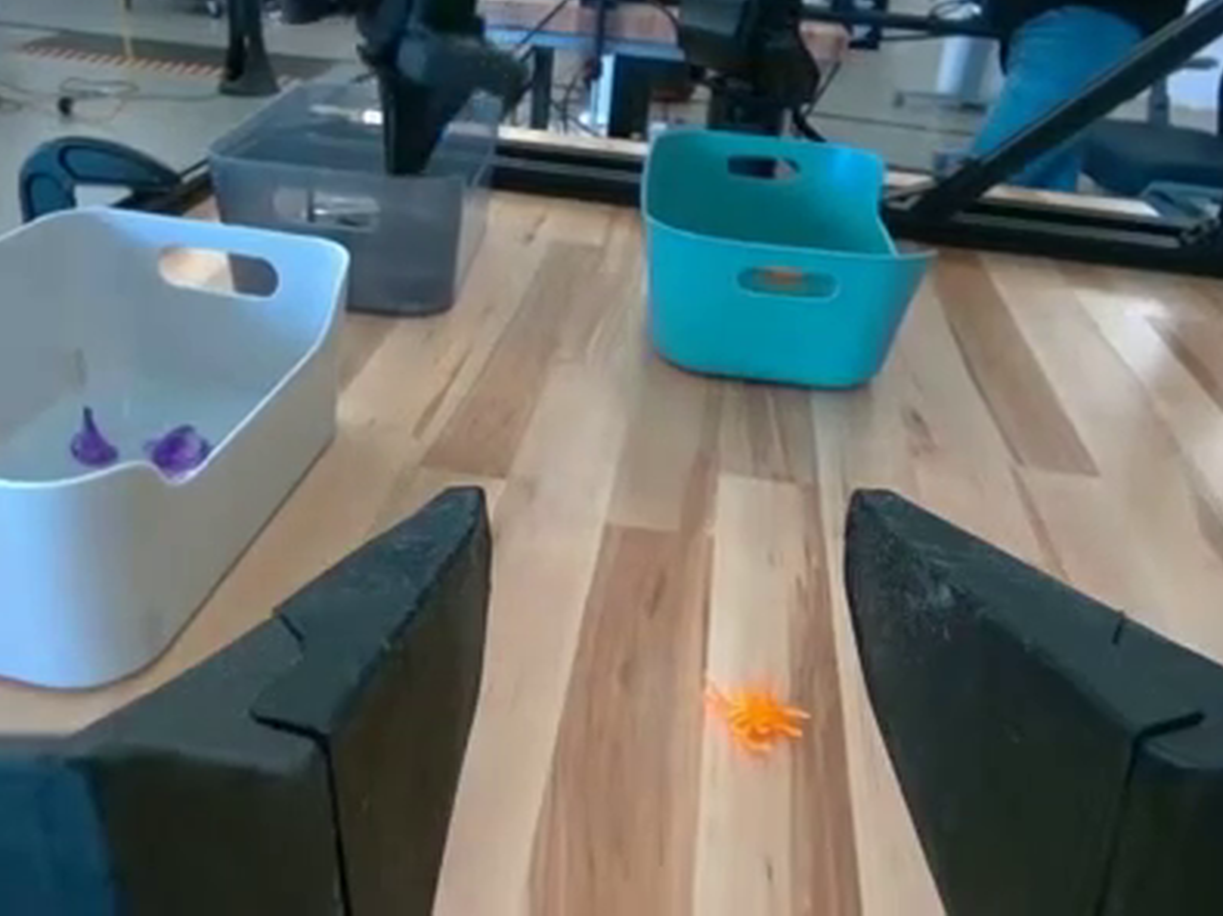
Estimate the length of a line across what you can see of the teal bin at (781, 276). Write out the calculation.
Actual span ≈ 13.2 cm
Edge pixels: (648, 244), (922, 277)
Span in the image = √((922 − 648)² + (277 − 244)²) = 276 px
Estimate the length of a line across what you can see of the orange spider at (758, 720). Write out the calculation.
Actual span ≈ 2.8 cm
Edge pixels: (711, 690), (787, 738)
Span in the image = √((787 − 711)² + (738 − 690)²) = 90 px
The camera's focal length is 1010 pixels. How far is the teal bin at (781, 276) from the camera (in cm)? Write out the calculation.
Depth = focal length × actual span ÷ span in the image = 1010 × 13.2 ÷ 276 = 48.3 cm
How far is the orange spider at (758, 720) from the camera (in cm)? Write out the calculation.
Depth = focal length × actual span ÷ span in the image = 1010 × 2.8 ÷ 90 = 31.4 cm
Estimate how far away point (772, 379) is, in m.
0.515
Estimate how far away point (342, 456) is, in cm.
43.2
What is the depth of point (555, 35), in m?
1.773
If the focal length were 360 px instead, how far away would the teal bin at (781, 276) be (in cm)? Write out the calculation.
Depth = focal length × actual span ÷ span in the image = 360 × 13.2 ÷ 276 = 17.2 cm
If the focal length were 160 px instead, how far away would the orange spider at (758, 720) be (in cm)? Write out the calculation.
Depth = focal length × actual span ÷ span in the image = 160 × 2.8 ÷ 90 = 5.0 cm
